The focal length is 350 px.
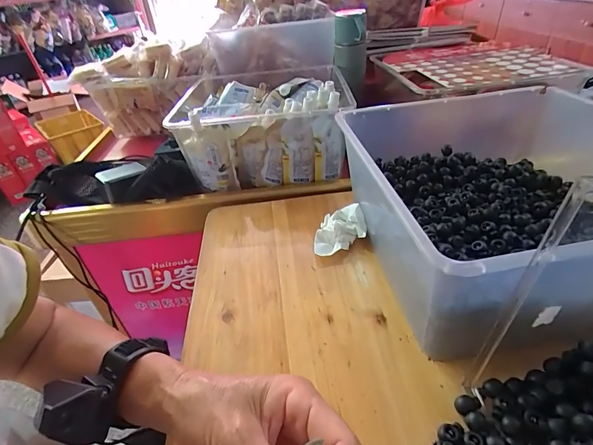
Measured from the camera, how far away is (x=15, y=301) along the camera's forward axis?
0.257m

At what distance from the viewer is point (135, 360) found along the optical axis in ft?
0.844

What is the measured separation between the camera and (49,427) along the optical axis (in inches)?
8.27

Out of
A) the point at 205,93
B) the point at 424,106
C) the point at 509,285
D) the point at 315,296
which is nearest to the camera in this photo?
the point at 509,285

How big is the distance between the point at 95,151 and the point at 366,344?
0.817 metres

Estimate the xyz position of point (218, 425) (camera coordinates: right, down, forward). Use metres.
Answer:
(-0.041, 0.108, 0.184)

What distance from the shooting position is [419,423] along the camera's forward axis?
27.4 cm

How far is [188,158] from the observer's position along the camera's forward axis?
0.577 meters

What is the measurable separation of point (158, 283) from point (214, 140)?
0.334 m

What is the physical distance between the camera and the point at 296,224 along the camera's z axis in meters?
0.510

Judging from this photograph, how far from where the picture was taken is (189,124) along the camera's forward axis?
0.524 m

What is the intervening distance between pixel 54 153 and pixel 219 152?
2.047m

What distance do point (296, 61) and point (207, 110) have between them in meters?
0.284

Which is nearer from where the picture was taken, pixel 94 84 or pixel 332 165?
pixel 332 165

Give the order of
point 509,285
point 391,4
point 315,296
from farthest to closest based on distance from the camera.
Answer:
point 391,4 > point 315,296 > point 509,285

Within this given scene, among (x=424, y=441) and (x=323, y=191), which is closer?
(x=424, y=441)

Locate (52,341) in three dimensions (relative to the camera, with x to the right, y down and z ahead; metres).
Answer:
(-0.211, 0.103, 0.299)

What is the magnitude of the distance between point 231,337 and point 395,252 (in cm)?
21.2

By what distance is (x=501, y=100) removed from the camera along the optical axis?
18.35 inches

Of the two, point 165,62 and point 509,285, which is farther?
point 165,62

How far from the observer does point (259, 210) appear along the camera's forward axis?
0.543 meters

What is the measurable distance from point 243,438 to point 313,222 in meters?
0.355

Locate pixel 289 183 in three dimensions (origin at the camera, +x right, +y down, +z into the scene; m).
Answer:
(-0.012, -0.067, 0.597)
